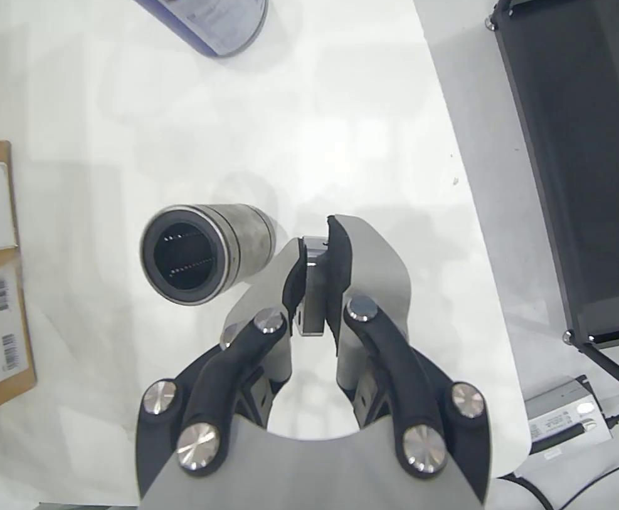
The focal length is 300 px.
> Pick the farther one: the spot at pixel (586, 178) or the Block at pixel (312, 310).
That's the spot at pixel (586, 178).
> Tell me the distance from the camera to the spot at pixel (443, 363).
The depth is 19.7 cm.
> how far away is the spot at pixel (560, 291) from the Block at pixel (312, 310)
The distance is about 83.1 cm.
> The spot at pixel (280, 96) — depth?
Depth: 19.4 cm.
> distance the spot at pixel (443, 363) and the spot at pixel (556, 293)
Close to 71.7 cm.
